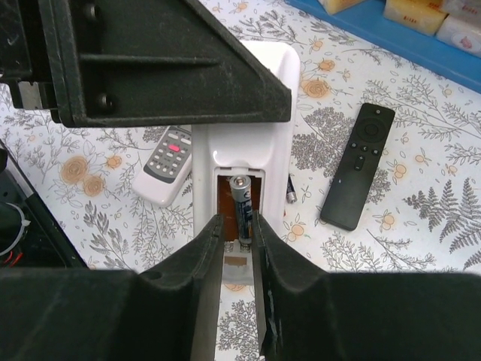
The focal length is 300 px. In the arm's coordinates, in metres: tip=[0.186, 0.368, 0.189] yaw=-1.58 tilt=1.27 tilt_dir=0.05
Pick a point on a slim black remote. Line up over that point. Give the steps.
Slim black remote: at (346, 197)
Going straight down, the gripper lands at: (238, 221)
Gap right in the image ≈ 0.086 m
Gap up in the image ≈ 0.066 m
Image right, in the arm's axes = (cos(yaw), sin(yaw)) = (cos(-1.58), sin(-1.58)) = (-0.009, -1.000)
Image up, in the arm's axes = (-sin(yaw), cos(yaw)) = (1.000, -0.009)
Move = gap right × image right + gap up × image up = 0.086 × (-0.009, -1.000) + 0.066 × (1.000, -0.009) = (0.065, -0.087) m
Goal = tip + move = (0.186, 0.368) + (0.065, -0.087) = (0.251, 0.281) m
Distance to move = √(0.065² + (-0.087)²) = 0.109 m
Lined up to begin with (within 0.02 m)? 0.109 ≥ 0.02, so no
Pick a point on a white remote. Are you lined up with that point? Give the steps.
White remote: at (161, 178)
Going straight down, the gripper lands at: (238, 221)
Gap right in the image ≈ -0.118 m
Gap up in the image ≈ 0.097 m
Image right, in the arm's axes = (cos(yaw), sin(yaw)) = (cos(-1.58), sin(-1.58)) = (-0.009, -1.000)
Image up, in the arm's axes = (-sin(yaw), cos(yaw)) = (1.000, -0.009)
Move = gap right × image right + gap up × image up = -0.118 × (-0.009, -1.000) + 0.097 × (1.000, -0.009) = (0.098, 0.117) m
Goal = tip + move = (0.186, 0.368) + (0.098, 0.117) = (0.284, 0.485) m
Distance to move = √(0.098² + 0.117²) = 0.153 m
Lined up (within 0.02 m)? 0.153 ≥ 0.02, so no
